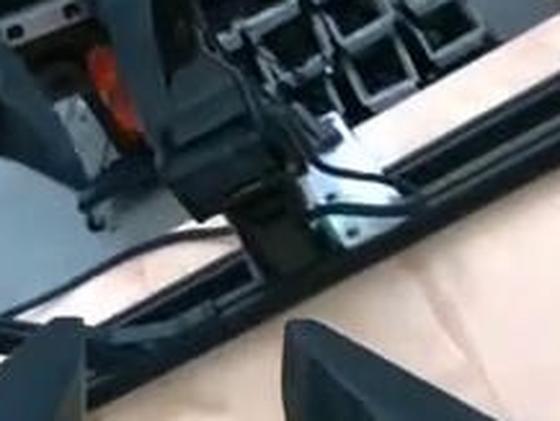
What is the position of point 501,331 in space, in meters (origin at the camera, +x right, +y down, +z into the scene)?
(0.118, 0.067, 0.498)

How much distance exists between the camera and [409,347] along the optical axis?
51.9cm

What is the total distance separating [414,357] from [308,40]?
1748mm

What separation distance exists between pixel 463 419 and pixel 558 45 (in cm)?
66.0

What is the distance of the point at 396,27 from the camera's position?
2.187m

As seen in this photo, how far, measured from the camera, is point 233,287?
627 mm

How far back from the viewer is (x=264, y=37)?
217.7 centimetres

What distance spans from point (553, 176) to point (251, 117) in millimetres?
200

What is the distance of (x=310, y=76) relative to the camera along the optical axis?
86.43 inches

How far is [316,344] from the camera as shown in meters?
0.098

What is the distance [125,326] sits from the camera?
24.81 inches

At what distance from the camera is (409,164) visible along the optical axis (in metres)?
0.635

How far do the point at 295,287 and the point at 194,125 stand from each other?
0.464ft

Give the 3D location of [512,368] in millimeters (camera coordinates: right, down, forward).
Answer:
(118, 83, 476)

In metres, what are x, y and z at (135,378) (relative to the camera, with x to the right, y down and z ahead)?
(-0.105, 0.121, 0.595)

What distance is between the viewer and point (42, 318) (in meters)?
0.715

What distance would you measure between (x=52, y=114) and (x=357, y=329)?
35.5cm
